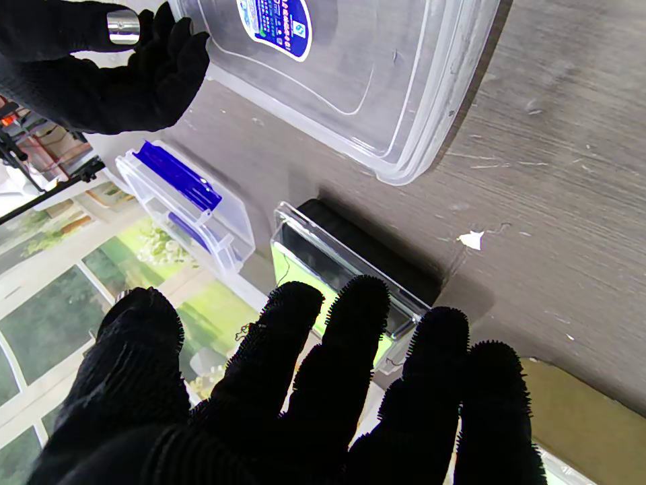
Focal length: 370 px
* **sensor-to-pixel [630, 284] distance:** 184 mm.
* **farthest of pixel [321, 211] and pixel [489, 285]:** Pixel [321, 211].
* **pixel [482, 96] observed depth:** 169 mm.
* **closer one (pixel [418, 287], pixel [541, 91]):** Pixel [541, 91].
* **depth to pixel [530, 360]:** 268 mm.
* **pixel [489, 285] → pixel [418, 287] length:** 43 mm.
